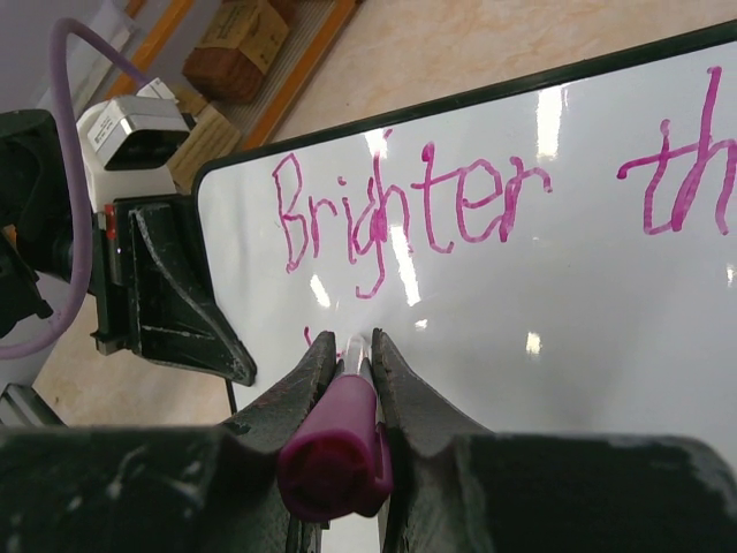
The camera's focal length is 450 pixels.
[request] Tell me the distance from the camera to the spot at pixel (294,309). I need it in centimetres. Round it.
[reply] 24 centimetres
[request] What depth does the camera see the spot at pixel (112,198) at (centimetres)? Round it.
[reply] 27 centimetres
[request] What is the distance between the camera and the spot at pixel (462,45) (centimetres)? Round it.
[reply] 46 centimetres
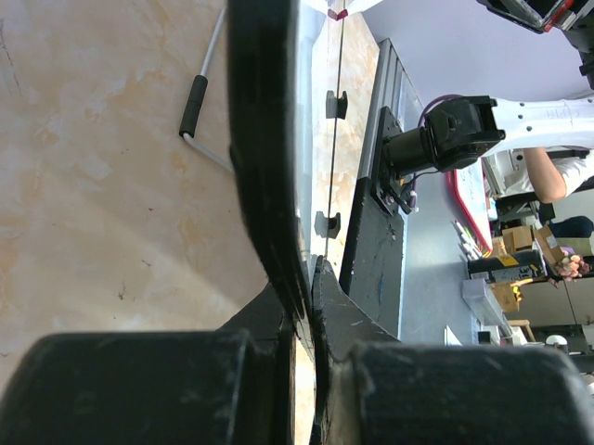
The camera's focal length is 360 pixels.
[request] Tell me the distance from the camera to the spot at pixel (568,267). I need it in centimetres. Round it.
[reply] 252 centimetres
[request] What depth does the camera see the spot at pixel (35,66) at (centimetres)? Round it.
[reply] 18 centimetres
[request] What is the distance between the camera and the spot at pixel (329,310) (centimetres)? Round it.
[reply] 9 centimetres
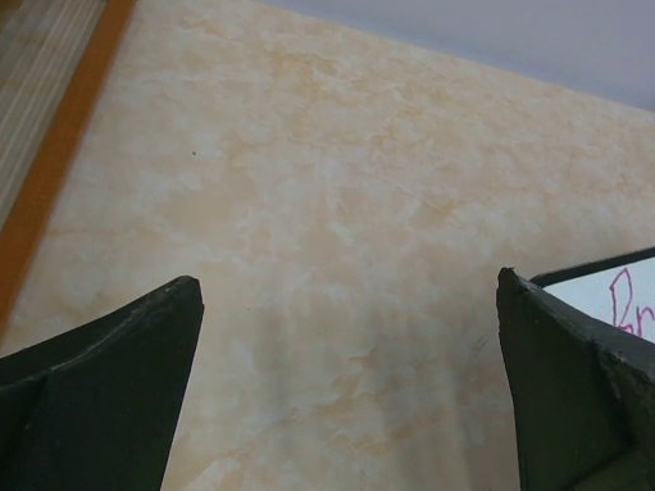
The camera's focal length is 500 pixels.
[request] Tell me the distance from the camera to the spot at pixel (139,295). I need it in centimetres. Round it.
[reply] 34 centimetres
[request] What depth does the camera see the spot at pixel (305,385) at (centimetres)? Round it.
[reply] 35 centimetres
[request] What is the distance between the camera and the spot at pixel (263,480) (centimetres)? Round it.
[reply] 31 centimetres
